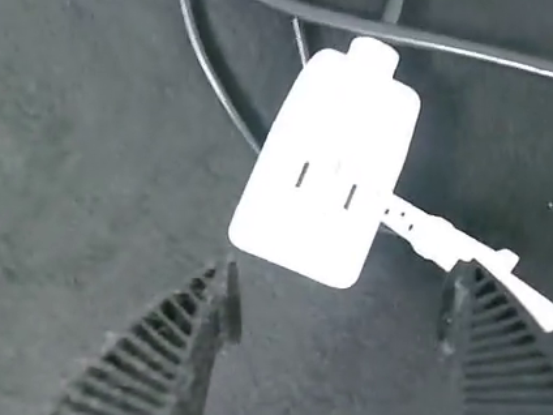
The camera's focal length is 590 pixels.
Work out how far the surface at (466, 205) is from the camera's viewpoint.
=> 15.7 centimeters
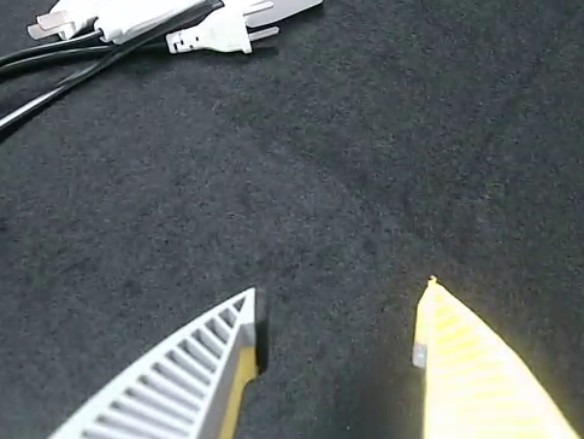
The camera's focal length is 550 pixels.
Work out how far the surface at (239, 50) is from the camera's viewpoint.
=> 24.7 centimeters
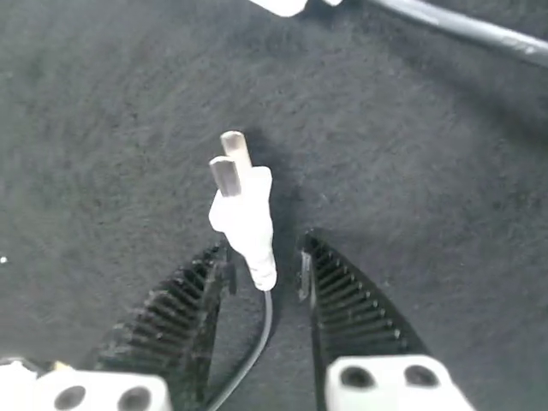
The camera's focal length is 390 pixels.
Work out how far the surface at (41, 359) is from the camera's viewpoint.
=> 15.5 centimeters
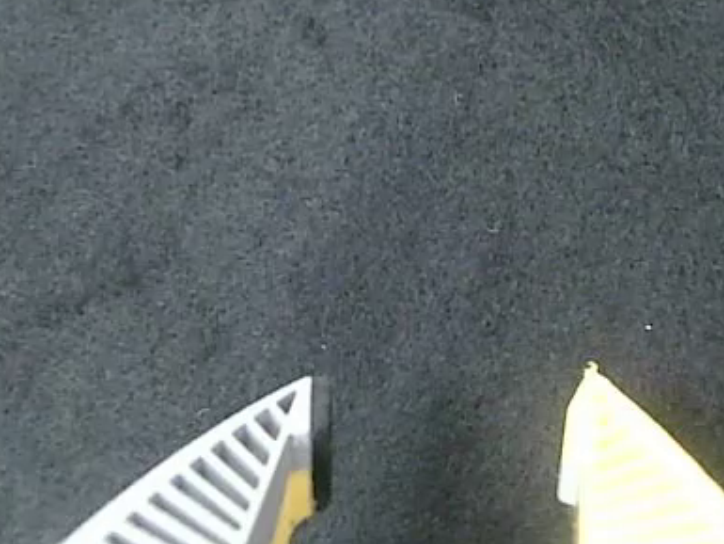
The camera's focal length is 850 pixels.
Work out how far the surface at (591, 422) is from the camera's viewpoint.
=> 11.9 centimeters
